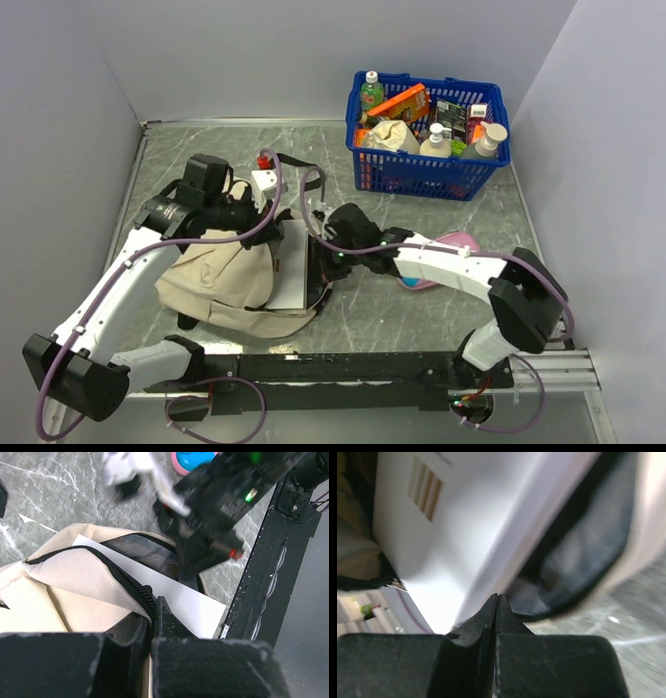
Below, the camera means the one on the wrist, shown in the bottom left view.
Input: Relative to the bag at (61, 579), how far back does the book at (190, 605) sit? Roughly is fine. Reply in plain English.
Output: 12 cm behind.
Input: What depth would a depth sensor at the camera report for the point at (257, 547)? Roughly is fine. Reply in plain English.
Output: The depth is 43 cm.
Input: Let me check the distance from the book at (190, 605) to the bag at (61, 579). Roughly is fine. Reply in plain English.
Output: My estimate is 17 cm.
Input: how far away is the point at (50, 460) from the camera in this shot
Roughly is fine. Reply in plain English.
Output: Roughly 37 cm.
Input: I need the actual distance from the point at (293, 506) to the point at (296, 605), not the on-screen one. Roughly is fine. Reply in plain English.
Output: It comes to 22 cm.
